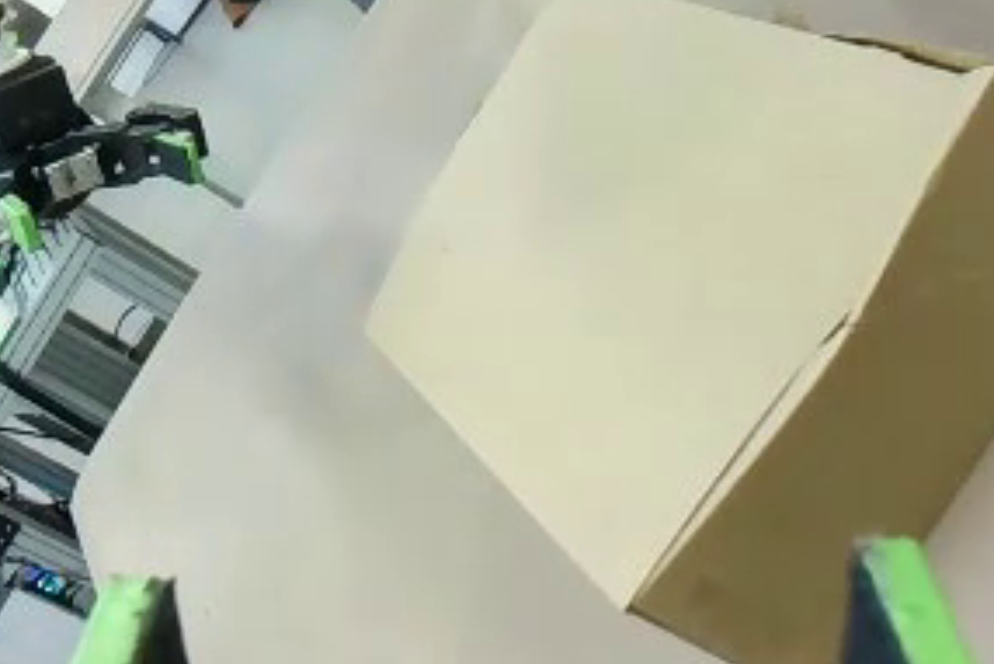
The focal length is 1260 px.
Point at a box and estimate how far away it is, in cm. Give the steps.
Position in the image: (735, 269)
Endpoints: (564, 547), (880, 48)
Span in pixels = √((880 − 564)² + (547 − 48)²) = 591 px
Physical span ≈ 18.1 cm
Distance from the camera = focal length × physical span ÷ span in pixels = 1260 × 18.1 ÷ 591 = 38.6 cm
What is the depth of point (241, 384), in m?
0.858
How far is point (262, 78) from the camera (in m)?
4.177
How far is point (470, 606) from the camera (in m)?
0.528
